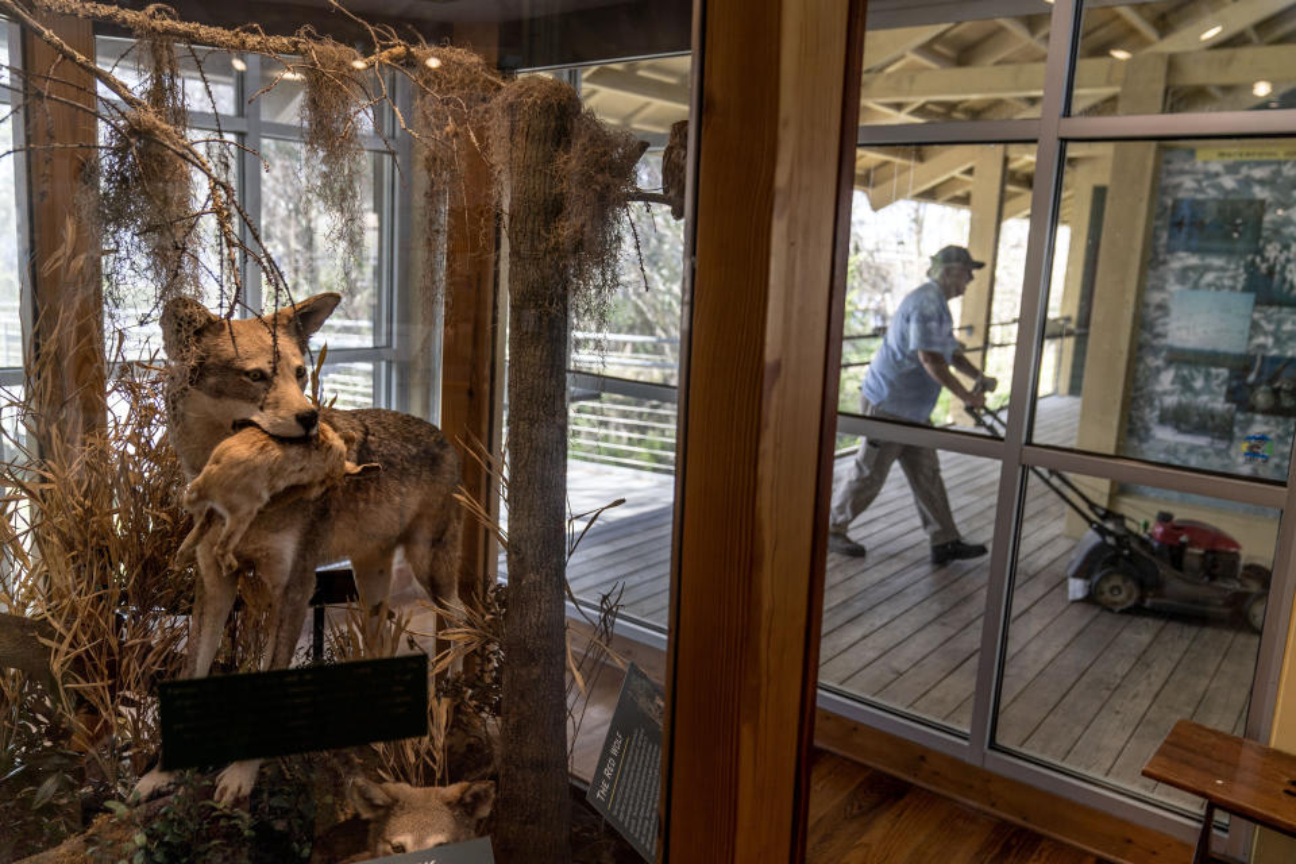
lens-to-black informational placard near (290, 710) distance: 2.07 m
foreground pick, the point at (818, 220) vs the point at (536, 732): the point at (818, 220)
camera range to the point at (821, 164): 1.90 m
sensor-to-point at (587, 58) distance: 2.09 m
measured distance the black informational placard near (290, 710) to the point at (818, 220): 1.12 m
